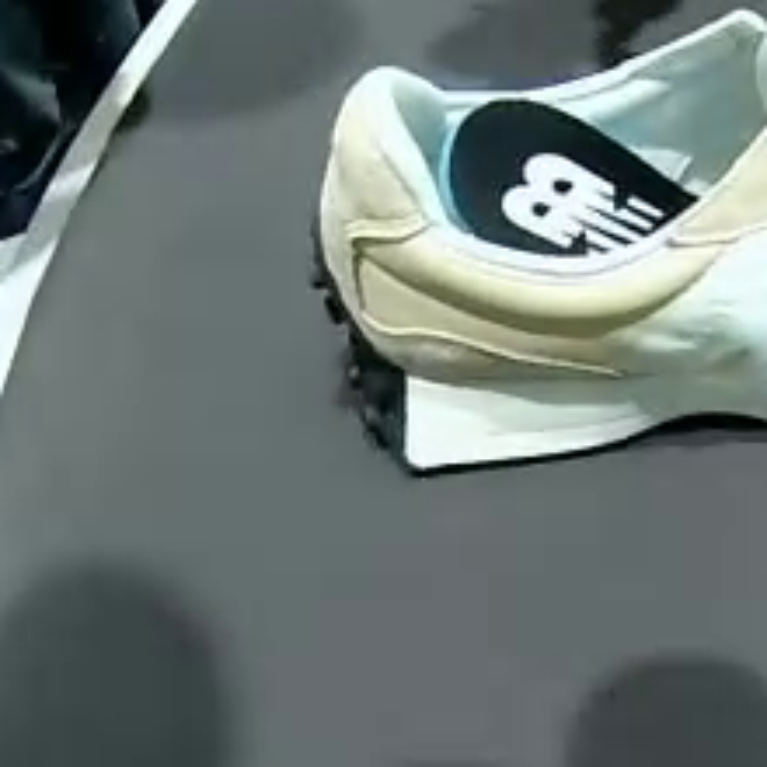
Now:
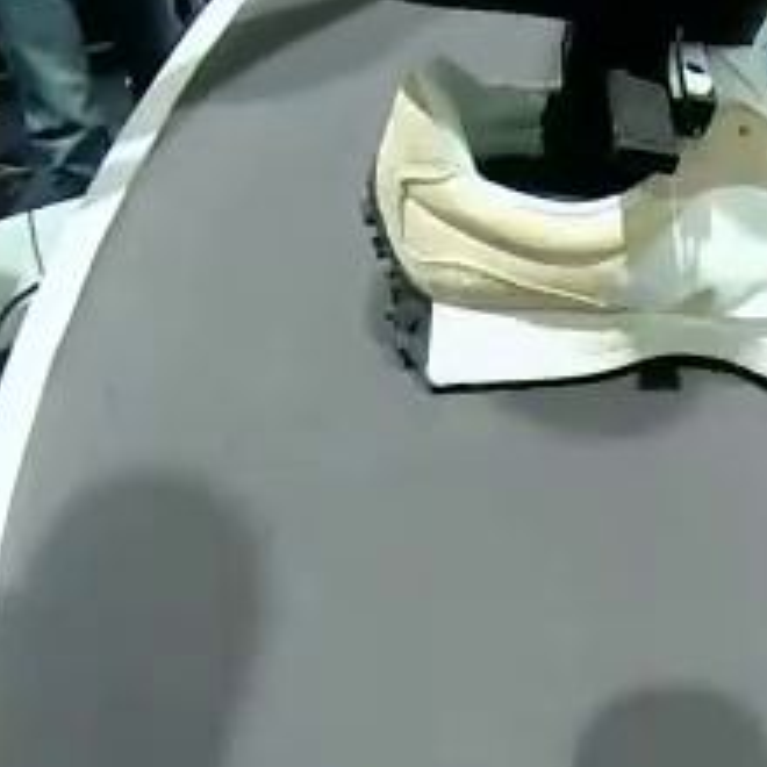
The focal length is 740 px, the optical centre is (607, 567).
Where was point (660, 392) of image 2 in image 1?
[679, 450]
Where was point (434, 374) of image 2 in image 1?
[413, 456]
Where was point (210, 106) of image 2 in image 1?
[151, 132]
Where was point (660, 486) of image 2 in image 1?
[687, 571]
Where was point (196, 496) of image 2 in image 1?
[151, 602]
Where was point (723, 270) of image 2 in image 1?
[762, 326]
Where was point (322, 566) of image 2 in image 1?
[298, 686]
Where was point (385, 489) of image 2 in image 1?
[364, 590]
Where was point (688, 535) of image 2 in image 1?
[723, 629]
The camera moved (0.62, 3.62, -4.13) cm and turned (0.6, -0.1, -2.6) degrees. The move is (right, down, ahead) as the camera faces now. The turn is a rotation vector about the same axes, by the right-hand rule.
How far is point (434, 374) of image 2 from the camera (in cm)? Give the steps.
In image 1: (413, 456)
Lens distortion: too large to triangulate
Estimated depth ~ 27.6 cm
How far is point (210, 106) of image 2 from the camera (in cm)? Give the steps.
In image 1: (151, 132)
Lens distortion: too large to triangulate
Estimated depth ~ 35.5 cm
